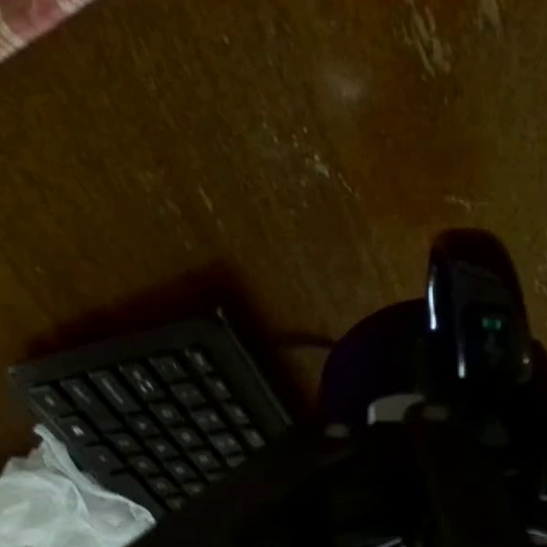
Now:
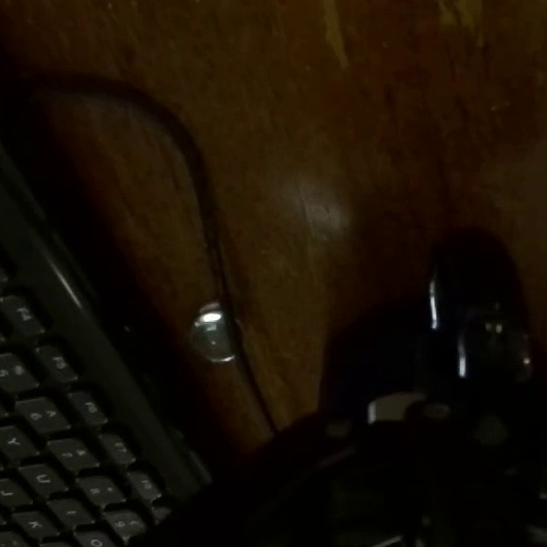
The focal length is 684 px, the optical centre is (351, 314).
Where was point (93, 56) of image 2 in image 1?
[305, 326]
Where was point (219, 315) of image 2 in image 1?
hidden
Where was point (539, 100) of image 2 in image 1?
out of view
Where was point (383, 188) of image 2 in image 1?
hidden
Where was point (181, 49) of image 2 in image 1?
[353, 322]
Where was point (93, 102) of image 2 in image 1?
[304, 347]
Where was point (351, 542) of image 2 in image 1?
on the gripper
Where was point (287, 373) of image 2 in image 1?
hidden
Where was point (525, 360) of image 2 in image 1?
on the gripper
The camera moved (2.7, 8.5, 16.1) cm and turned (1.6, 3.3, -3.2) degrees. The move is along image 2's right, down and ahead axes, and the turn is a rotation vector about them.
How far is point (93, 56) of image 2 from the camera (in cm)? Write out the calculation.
In image 1: (305, 326)
Lens distortion: small
Without the rotation = (305, 326) rotated by (-1.6, -3.3, 3.2) degrees = (264, 342)
Disparity in y = 342 − 56 = 286 px
Pixels from centre = 342 − 314 = 28 px
Depth = (focal length × move down − pixels from centre × move ahead) / disparity = (684 × 8.5 − 28 × 16.1) / 286 = (5814 − 450.8) / 286 = 5363.2 / 286 = 18.8 cm
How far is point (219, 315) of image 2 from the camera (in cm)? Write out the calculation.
In image 1: hidden, so can't triangulate
Estimated depth ≈ 22.5 cm
